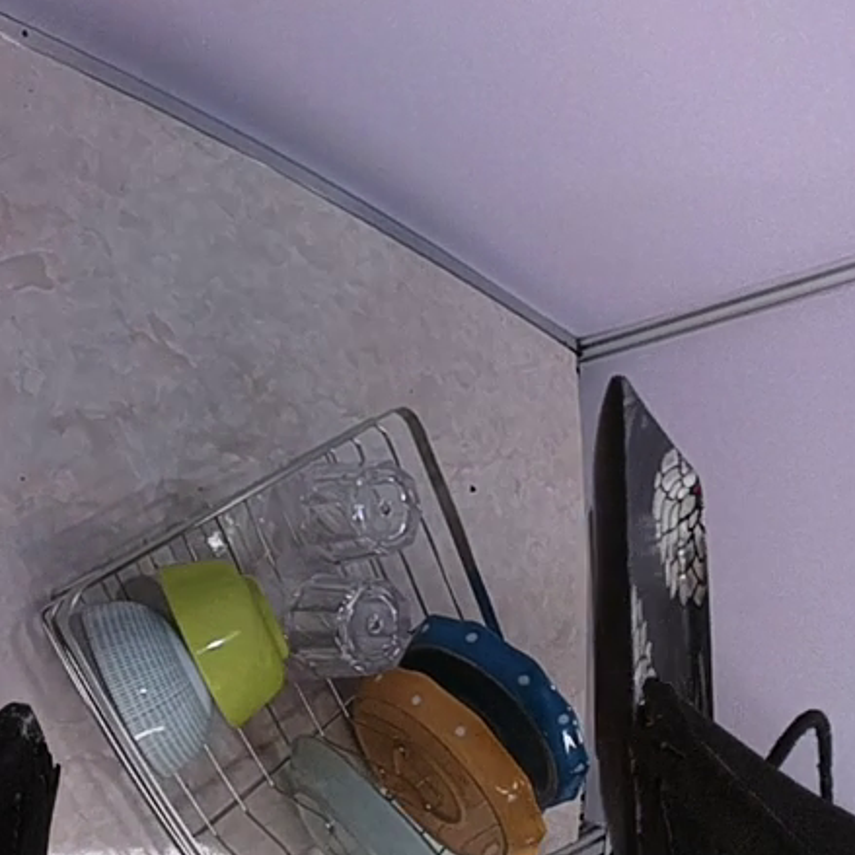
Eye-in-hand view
sideways and vertical correction to aim the gripper at the rack at (x=224, y=809), in inches? Round it.
Left by 3 inches / down by 15 inches

gripper to the orange dotted plate at (x=433, y=752): go left or go right?
Right

wrist camera: gripper needs up or down to point at the orange dotted plate at (x=433, y=752)?
Down

How far in front of the end effector tip, along its axis, is the rack at (x=224, y=809), in inches? Round it.
Around 8 inches

How far is the orange dotted plate at (x=433, y=752) from where the picture was taken, in inches? Round it.
Around 16 inches

